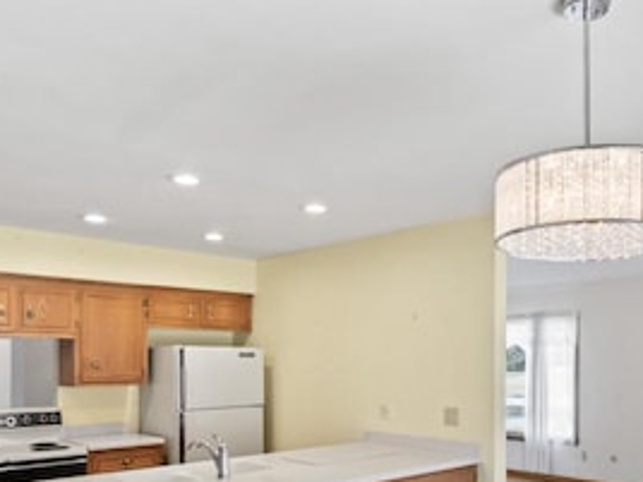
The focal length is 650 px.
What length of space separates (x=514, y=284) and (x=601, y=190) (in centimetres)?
633

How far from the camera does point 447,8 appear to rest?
178 cm

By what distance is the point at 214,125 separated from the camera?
2730mm

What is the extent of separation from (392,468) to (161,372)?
2336 mm

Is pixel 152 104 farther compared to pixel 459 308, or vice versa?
pixel 459 308

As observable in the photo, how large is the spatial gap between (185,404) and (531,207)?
151 inches

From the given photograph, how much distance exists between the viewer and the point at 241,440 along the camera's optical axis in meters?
5.06

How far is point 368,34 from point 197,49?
517 mm

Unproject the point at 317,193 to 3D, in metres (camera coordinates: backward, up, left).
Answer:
(-3.61, 0.23, -0.01)

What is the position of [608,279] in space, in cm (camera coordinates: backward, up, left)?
(-704, -43, -325)

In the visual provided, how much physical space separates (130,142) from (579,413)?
6.09 meters

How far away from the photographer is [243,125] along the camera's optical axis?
271cm

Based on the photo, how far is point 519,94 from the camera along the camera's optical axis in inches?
89.9

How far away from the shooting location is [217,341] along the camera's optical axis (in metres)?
5.81

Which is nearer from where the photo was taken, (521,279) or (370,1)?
(370,1)

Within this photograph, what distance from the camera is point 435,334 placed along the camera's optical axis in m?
4.10

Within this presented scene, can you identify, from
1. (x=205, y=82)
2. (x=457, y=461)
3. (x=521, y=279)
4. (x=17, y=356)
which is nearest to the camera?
(x=205, y=82)

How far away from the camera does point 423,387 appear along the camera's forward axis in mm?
4118

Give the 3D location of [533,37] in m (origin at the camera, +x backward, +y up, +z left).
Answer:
(-1.90, 0.56, -0.61)

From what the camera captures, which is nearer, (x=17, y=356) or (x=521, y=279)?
(x=17, y=356)

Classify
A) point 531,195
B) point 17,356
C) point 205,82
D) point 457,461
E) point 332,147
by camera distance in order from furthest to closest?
point 17,356 → point 457,461 → point 332,147 → point 205,82 → point 531,195

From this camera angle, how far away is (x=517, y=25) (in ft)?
6.04

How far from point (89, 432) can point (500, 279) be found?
331 cm
